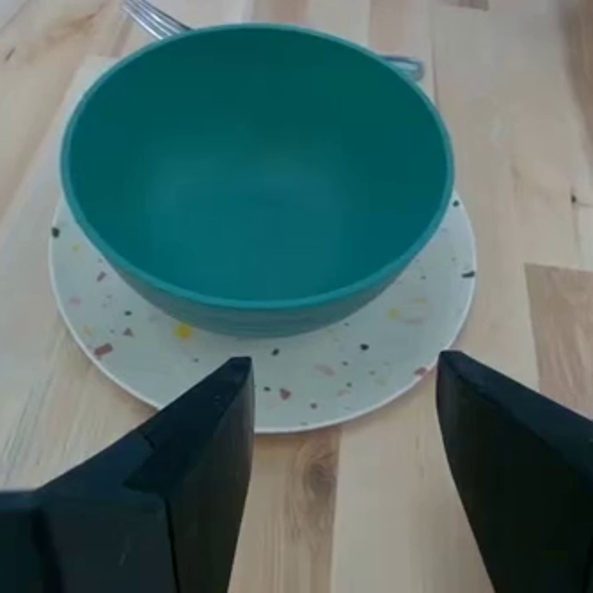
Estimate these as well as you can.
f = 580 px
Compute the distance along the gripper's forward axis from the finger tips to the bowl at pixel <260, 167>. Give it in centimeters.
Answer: 19.4
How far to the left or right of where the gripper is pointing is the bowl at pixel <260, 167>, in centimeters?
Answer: left: 2.6
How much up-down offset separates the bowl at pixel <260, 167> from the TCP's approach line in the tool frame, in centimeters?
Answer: up: 0.9
